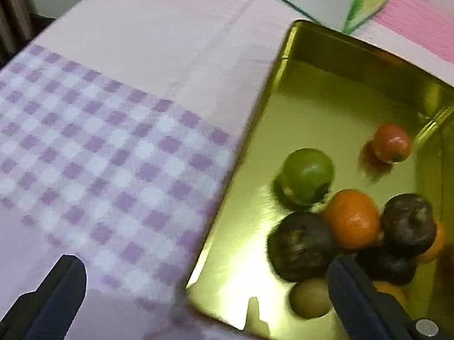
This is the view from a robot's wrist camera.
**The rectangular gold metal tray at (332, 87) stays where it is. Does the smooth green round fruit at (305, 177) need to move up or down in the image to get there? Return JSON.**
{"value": "up"}

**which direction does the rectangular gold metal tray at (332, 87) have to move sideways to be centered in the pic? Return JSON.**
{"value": "left"}

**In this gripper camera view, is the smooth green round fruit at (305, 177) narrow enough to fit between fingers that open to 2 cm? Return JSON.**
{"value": false}

